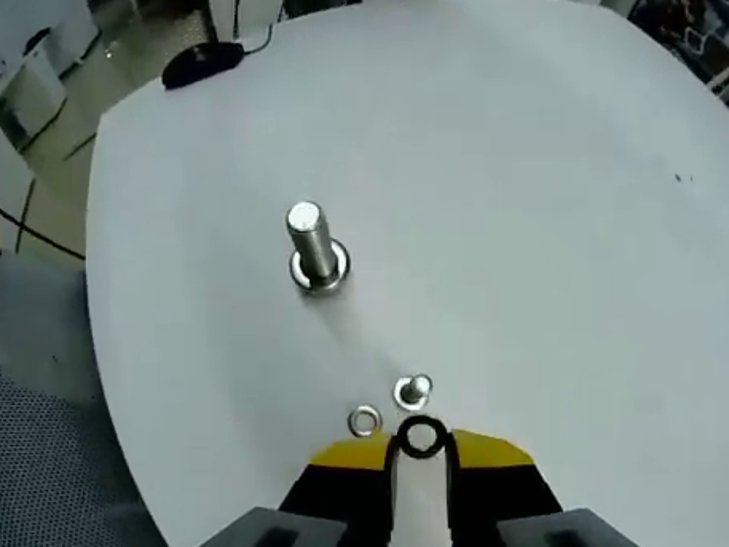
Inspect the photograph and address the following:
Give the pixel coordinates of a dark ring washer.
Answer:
[421,439]

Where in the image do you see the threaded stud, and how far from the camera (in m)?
(415, 389), 0.185 m

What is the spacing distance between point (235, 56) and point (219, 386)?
1.220ft

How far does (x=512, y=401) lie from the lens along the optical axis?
17.9cm

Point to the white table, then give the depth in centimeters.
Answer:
(592, 222), 22.9 centimeters

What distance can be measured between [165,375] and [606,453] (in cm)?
30.2

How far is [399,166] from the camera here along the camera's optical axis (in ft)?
0.832

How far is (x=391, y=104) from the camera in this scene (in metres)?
0.287

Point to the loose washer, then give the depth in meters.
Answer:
(364,421), 0.179 meters

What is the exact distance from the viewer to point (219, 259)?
22.7 centimetres

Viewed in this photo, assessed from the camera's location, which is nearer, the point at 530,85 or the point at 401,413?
the point at 401,413

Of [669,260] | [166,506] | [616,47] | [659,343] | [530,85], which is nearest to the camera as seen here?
[166,506]

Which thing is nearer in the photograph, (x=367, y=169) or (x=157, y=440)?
(x=157, y=440)

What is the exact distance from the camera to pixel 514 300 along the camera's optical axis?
205 mm

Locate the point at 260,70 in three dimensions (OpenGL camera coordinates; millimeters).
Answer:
(-127, 233, -327)

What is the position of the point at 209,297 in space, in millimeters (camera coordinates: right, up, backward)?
(-107, -15, -215)

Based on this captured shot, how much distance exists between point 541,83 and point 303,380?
1.288 ft

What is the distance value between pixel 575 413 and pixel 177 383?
10.24 inches

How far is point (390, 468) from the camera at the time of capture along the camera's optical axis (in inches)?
3.21

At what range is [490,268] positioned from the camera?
0.215m

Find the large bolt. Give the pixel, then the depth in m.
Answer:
[313, 246], 0.169 m

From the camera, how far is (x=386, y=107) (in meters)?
0.285
